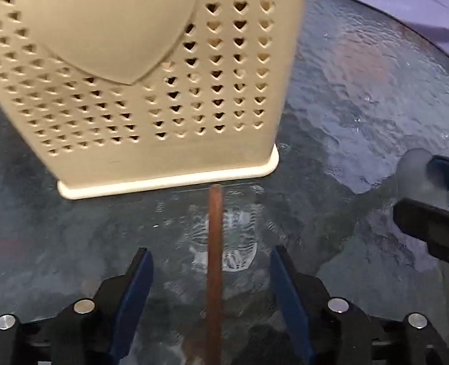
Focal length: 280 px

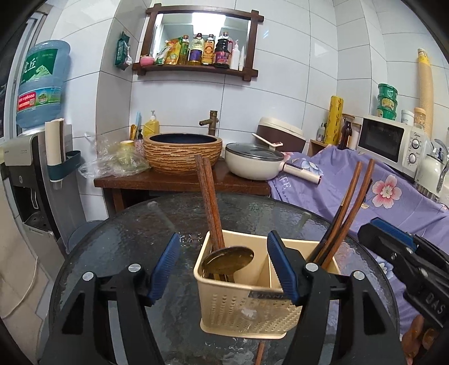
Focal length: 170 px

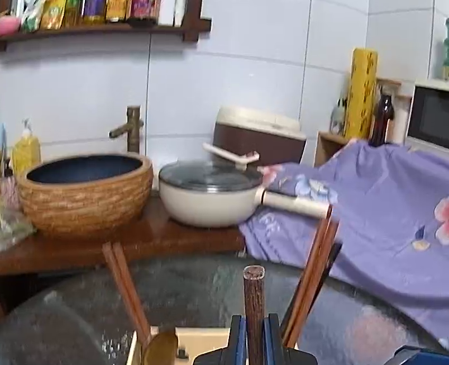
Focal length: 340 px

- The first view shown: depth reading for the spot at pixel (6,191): 158 mm.
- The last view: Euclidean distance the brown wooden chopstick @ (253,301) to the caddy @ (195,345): 207 mm.
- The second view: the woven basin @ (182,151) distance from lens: 653 mm.
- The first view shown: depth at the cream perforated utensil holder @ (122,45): 83 mm.
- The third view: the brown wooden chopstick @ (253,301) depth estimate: 116 mm.
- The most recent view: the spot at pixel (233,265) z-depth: 713 mm.
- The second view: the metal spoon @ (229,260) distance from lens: 148 mm.
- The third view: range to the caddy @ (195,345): 289 mm.
